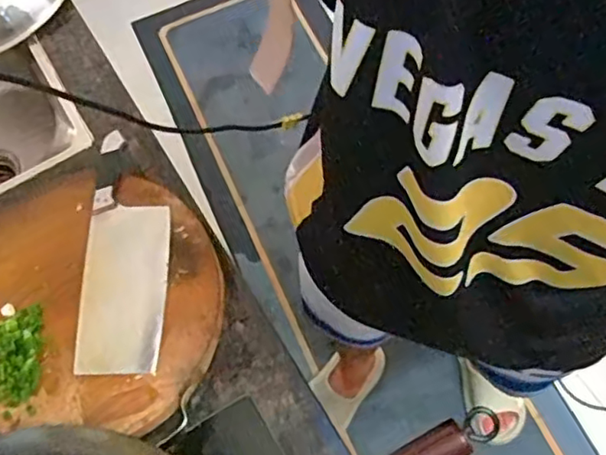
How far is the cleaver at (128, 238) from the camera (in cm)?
77.2
